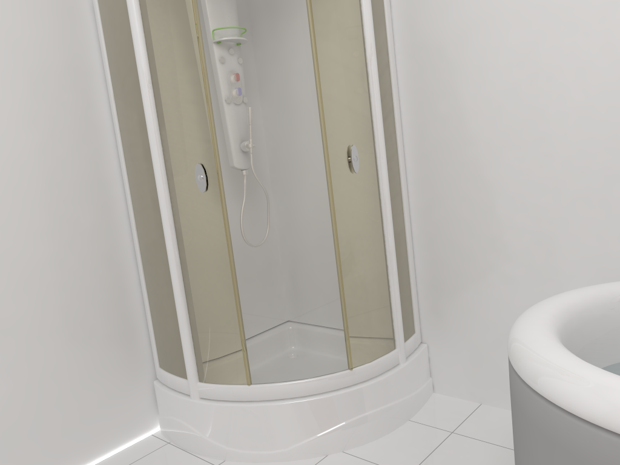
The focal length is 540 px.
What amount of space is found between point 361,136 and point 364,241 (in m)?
0.41

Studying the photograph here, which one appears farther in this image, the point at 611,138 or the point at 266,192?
the point at 266,192

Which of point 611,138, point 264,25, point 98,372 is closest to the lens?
point 611,138

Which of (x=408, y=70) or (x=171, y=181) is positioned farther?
(x=408, y=70)

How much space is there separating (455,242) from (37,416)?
71.0 inches

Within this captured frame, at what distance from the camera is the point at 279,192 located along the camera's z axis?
290cm

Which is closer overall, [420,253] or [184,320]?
[184,320]

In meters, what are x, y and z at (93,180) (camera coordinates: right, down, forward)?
(-0.89, -0.21, 2.22)

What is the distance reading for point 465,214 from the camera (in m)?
2.22

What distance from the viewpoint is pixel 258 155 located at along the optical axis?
2863 mm

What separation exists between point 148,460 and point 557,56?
86.8 inches

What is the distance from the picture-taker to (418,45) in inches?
87.4

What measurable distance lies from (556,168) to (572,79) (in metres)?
0.31

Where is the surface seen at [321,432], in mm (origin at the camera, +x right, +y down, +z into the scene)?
(46, 773, 2080)

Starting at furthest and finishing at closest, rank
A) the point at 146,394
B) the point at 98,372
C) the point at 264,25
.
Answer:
the point at 264,25
the point at 146,394
the point at 98,372

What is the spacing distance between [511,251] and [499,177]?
298 mm

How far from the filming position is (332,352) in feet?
9.17

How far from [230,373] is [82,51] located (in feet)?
4.69

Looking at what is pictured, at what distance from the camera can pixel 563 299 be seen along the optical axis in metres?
1.58

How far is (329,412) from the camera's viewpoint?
6.81 feet

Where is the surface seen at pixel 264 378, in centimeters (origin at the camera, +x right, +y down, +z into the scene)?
(-22, 71, 263)

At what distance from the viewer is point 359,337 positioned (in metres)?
2.12

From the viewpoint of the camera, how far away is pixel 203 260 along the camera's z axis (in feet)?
6.71
